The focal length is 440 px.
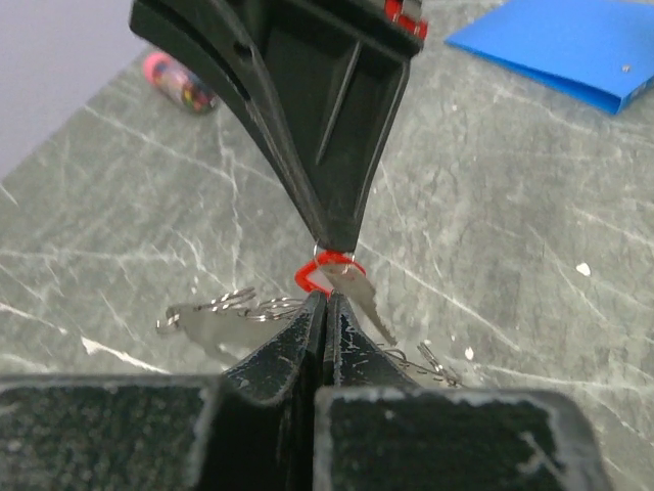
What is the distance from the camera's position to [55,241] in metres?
0.46

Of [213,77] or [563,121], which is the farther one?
[563,121]

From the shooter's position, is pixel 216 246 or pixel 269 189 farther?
pixel 269 189

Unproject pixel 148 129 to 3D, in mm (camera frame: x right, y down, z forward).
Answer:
(-216, -141, 547)

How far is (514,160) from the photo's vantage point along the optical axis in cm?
38.6

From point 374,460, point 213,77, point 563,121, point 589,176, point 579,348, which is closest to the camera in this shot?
point 374,460

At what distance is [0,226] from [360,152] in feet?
1.59

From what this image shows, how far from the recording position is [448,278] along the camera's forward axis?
1.080ft

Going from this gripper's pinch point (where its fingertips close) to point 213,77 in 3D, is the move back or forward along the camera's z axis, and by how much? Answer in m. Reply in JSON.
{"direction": "forward", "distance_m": 0.025}

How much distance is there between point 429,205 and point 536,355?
0.15 metres

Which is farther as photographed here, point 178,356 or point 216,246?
point 216,246

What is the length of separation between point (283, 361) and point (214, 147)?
1.453 feet

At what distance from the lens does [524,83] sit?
1.464ft

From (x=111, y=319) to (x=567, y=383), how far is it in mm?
350

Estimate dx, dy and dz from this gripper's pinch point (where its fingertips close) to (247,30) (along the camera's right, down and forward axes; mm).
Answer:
(-28, -92, 3)

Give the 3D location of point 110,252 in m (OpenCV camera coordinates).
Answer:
(-0.205, 0.006, 0.429)

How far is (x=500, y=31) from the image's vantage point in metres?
0.51

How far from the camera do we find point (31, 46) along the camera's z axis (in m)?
0.55

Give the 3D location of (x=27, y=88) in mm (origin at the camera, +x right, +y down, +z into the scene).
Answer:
(-368, -193, 557)

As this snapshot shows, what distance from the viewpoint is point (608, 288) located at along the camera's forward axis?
11.62 inches

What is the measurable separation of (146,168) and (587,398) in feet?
1.53

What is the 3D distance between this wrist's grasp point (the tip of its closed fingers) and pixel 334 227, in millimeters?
35

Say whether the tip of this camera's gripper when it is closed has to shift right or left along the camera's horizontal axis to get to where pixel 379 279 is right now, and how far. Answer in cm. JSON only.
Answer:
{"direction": "right", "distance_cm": 4.0}

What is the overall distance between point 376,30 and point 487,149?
269 millimetres

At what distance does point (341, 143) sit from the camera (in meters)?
0.17

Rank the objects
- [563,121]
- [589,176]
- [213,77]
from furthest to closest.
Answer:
[563,121] → [589,176] → [213,77]

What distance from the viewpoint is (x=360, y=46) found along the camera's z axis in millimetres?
167
